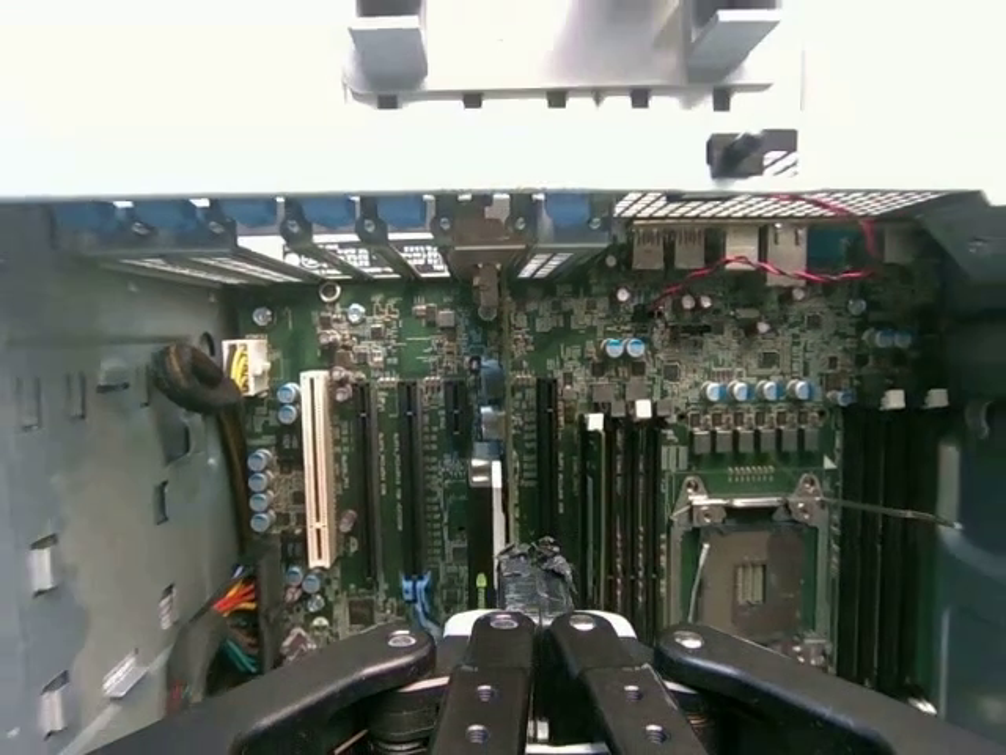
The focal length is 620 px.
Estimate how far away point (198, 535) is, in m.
0.247
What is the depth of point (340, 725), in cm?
8.9
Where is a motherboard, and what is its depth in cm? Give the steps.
Location: (626, 409)
Endpoints: (248, 461), (840, 444)
Apparent size = √((840 - 248)² + (461 - 444)²) = 592 px
Physical size ≈ 27.2 cm
Depth = focal length · physical size / apparent size = 620 · 27.2 / 592 = 28.5 cm
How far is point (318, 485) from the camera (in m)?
0.269
